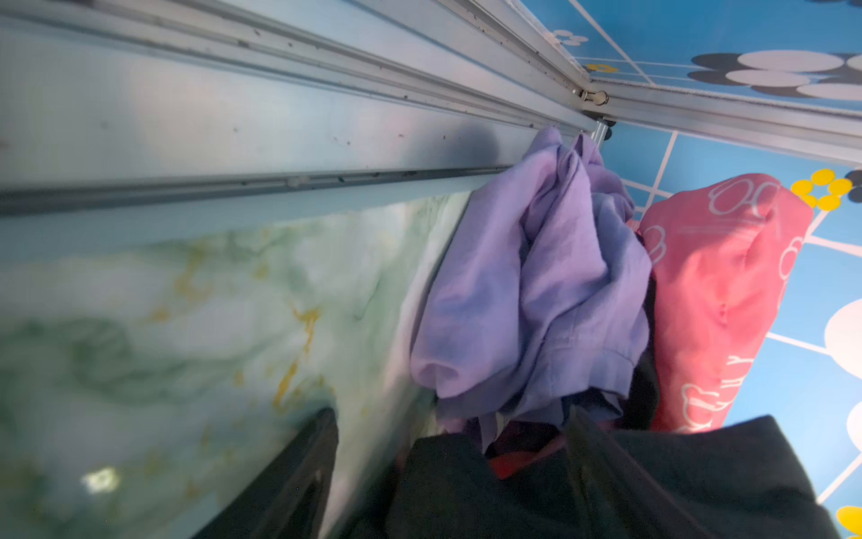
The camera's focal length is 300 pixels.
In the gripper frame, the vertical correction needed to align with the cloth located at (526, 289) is 0.013 m up.
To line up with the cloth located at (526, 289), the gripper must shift right.
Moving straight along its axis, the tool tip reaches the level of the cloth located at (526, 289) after 0.055 m.
